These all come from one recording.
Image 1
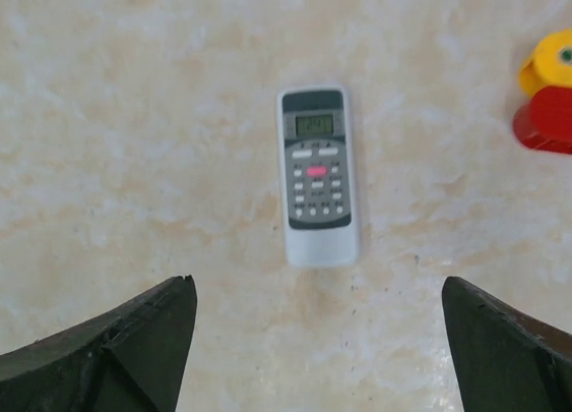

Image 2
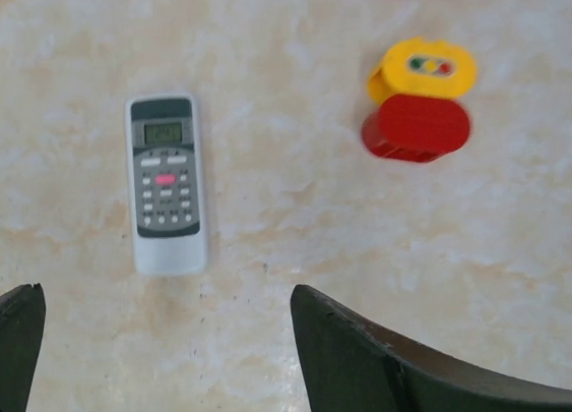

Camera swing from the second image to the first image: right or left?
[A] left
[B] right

[A] left

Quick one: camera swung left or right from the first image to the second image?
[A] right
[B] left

[A] right

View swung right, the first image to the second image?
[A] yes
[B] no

[A] yes

